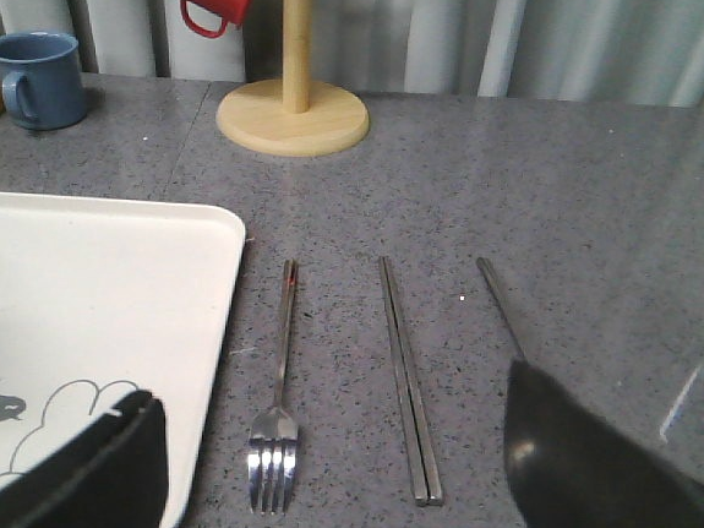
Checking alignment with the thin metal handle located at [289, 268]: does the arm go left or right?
left
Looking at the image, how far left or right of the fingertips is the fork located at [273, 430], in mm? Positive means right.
-32
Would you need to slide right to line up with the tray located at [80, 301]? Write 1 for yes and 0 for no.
0
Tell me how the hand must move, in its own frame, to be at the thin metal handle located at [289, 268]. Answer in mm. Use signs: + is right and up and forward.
-32, -79, 292
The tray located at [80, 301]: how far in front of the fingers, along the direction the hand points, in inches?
9.8
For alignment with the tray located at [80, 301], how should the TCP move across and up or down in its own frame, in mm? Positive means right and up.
-161, -85
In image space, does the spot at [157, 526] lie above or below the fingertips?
below
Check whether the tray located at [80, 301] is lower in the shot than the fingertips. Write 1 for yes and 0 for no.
0
